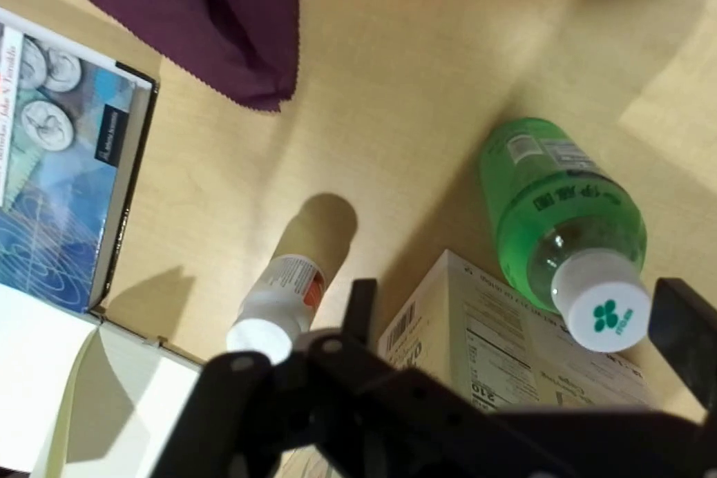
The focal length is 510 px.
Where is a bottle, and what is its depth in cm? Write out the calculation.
Location: (566, 215)
Endpoints: (516, 288), (616, 183)
Size in the image = √((616 − 516)² + (288 − 183)²) = 145 px
True size ≈ 6.7 cm
Distance = focal length × true size ÷ size in the image = 510 × 6.7 ÷ 145 = 23.6 cm
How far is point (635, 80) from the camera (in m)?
0.339
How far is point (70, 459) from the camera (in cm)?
50.5
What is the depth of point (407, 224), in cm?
39.0
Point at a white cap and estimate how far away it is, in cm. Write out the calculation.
Location: (599, 292)
Endpoints: (578, 252), (626, 348)
Size in the image = √((626 − 578)² + (348 − 252)²) = 107 px
True size ≈ 4.2 cm
Distance = focal length × true size ÷ size in the image = 510 × 4.2 ÷ 107 = 20.0 cm
